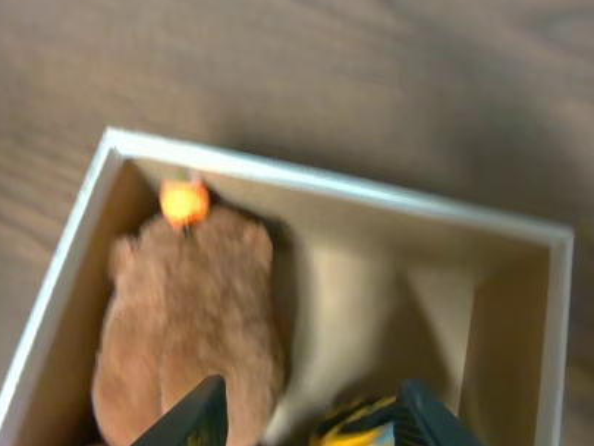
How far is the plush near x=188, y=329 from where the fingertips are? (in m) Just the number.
0.090
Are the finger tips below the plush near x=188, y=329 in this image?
yes
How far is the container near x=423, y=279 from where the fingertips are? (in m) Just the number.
0.193
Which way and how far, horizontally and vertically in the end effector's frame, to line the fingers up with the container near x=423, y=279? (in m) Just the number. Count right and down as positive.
(0.065, 0.063)
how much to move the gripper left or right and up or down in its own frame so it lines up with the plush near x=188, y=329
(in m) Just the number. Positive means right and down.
(-0.044, 0.030)
